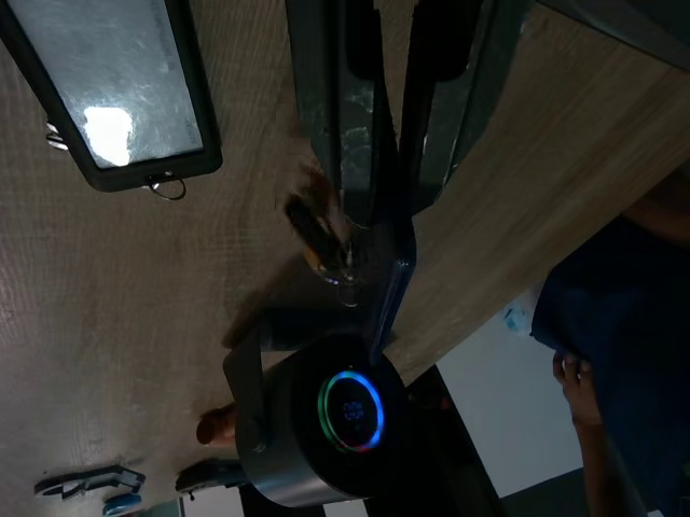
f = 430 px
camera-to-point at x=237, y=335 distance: 43.3 cm
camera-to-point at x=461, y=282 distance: 51.0 cm
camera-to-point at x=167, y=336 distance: 38.6 cm
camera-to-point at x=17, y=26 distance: 15.0 cm
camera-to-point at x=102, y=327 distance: 34.0 cm
